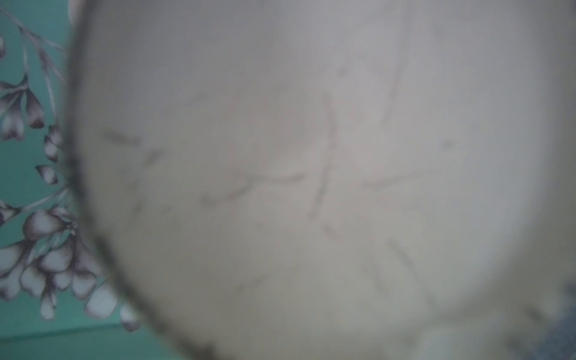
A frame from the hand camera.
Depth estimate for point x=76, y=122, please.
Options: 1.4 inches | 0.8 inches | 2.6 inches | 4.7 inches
4.7 inches
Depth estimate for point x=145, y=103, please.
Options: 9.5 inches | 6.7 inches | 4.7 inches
4.7 inches
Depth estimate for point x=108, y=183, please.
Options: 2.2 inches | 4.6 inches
4.6 inches
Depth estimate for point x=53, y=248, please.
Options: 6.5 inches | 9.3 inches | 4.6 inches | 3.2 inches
4.6 inches
